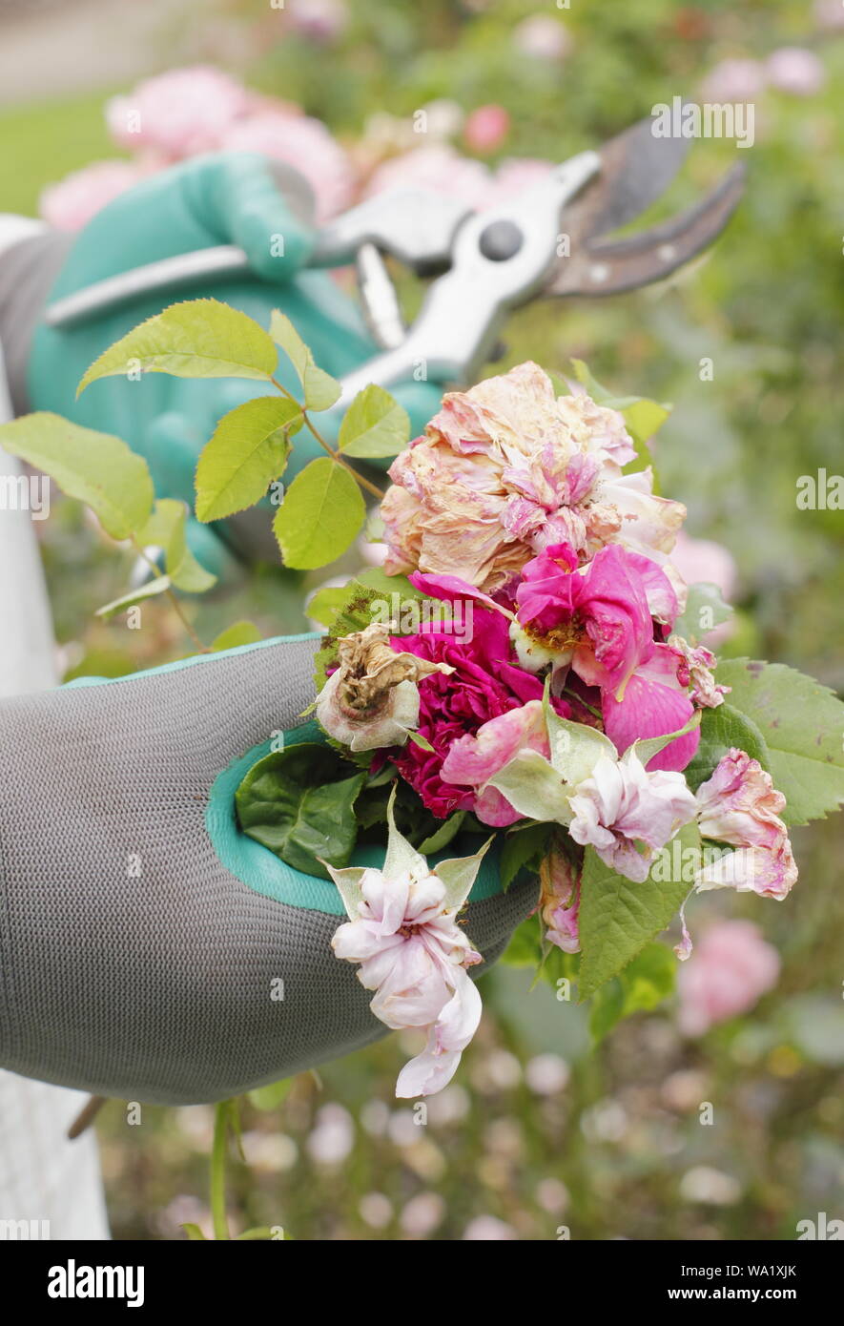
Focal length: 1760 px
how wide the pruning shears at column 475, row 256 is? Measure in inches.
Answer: around 2.1 inches
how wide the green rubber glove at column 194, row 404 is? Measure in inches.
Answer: around 4.9 inches
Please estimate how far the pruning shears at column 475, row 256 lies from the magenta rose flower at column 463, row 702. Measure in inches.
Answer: around 9.2 inches
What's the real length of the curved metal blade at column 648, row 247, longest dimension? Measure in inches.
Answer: around 2.7 inches
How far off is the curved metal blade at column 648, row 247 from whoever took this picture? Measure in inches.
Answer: around 20.9 inches
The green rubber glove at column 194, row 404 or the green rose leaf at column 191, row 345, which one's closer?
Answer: the green rose leaf
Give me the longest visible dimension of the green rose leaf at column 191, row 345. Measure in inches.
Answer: around 1.5 inches
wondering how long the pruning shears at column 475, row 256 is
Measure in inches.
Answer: around 8.3 inches
